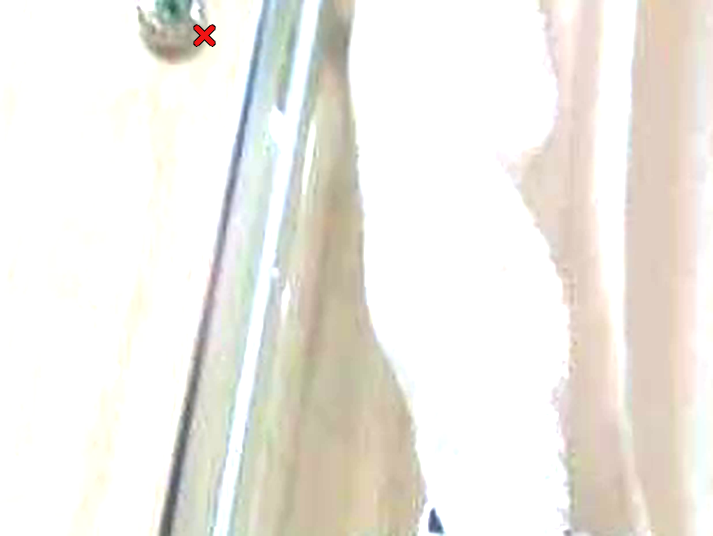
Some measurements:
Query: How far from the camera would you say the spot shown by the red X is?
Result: Approximately 1.07 metres.
